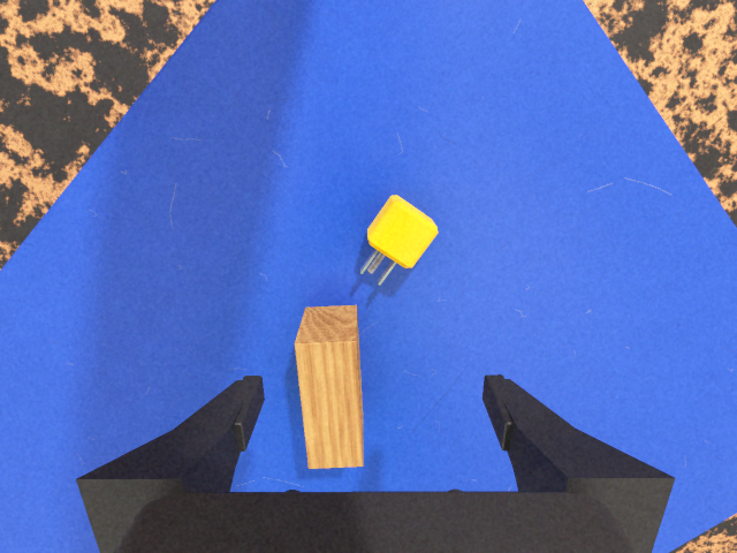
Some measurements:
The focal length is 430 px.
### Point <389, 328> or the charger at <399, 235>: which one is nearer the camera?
the charger at <399, 235>

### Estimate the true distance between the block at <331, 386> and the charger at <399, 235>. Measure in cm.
9.4 centimetres

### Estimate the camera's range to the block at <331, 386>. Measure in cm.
24.4 centimetres

